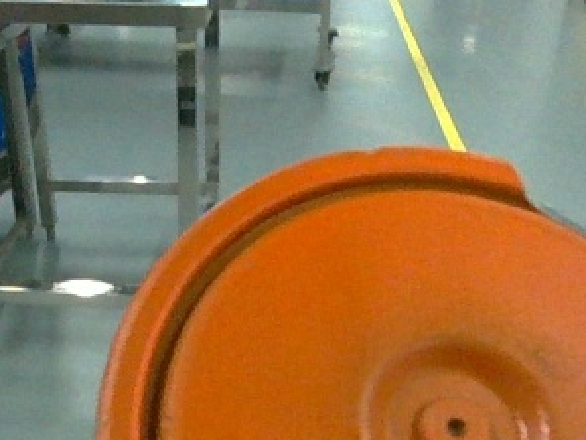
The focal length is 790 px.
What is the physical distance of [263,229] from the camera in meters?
0.07

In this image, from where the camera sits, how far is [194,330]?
0.225ft

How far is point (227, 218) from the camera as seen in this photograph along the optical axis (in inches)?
2.76

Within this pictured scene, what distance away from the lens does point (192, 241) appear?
70mm

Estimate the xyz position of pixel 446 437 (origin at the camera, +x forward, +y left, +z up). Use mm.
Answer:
(72, -14, -20)

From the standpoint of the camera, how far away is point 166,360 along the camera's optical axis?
0.225ft

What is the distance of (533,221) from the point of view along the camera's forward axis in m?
0.07

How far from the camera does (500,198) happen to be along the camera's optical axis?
0.240 feet

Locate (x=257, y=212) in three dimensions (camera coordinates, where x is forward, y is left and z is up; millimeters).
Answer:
(70, 3, 1)

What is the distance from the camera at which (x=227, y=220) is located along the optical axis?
0.230 feet

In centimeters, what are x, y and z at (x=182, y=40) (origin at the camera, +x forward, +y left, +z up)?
(138.6, 19.2, 30.8)

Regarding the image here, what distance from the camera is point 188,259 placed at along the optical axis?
2.72 inches
